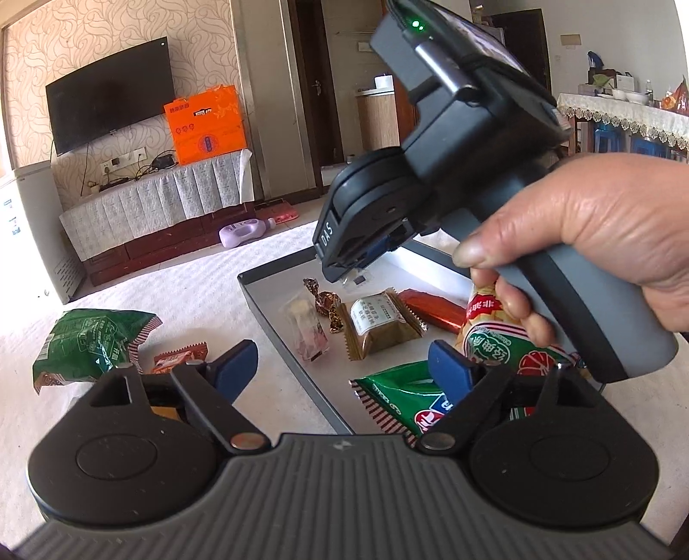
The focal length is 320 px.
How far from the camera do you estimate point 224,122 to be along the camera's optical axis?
1.537 m

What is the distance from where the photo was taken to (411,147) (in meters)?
0.120

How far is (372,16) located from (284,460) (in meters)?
4.226

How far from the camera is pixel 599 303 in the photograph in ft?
0.321

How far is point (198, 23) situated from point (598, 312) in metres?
2.454

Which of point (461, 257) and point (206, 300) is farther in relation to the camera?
point (206, 300)

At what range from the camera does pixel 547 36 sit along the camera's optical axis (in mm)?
2717

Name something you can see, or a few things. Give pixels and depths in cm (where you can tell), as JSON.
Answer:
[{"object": "tan square packet", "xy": [379, 323], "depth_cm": 24.1}, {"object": "big red-and-green bag", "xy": [495, 340], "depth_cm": 14.3}, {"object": "red foil bar", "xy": [435, 312], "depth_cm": 26.4}, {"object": "brown foil twist candy", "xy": [325, 303], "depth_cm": 29.9}, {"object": "green snack bag", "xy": [392, 396]}, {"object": "clear pinkish wrapped sweet", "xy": [308, 331]}]

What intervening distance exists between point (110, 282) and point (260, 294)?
1829 millimetres

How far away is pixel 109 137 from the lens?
1.581 m

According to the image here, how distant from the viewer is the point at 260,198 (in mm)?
2193

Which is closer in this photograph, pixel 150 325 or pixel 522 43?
pixel 150 325

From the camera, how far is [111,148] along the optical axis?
1620mm

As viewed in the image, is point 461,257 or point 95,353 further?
point 95,353

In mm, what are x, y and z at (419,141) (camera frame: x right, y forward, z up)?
(29, 116, 50)

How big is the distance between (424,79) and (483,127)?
0.032 m

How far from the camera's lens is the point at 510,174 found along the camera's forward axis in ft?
0.392

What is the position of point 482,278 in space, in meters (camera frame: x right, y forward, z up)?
(0.071, 0.155, -0.004)
